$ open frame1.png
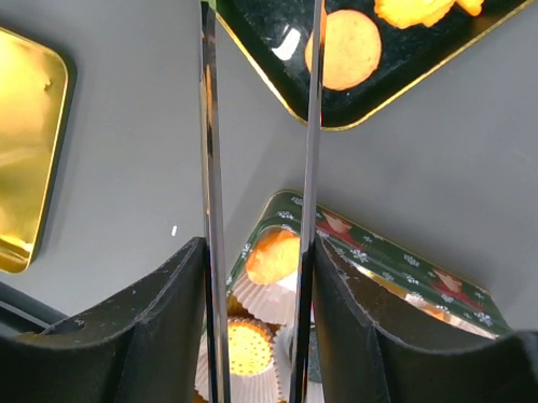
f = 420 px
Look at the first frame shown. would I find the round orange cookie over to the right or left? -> right
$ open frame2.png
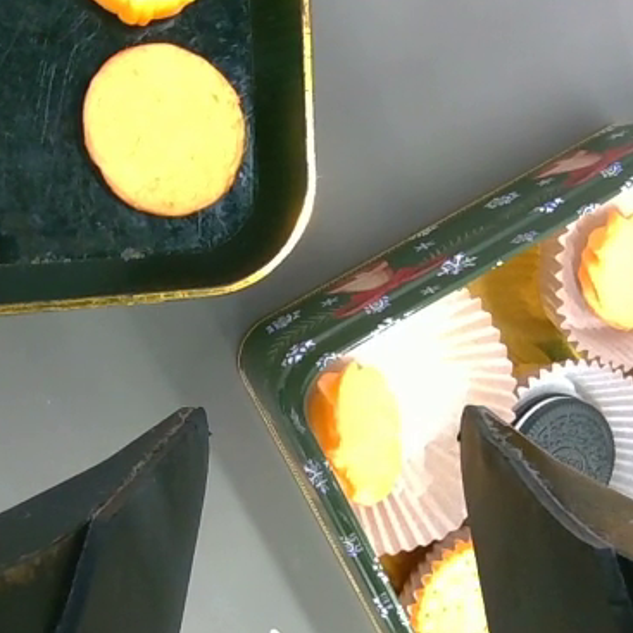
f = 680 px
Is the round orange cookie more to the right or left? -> left
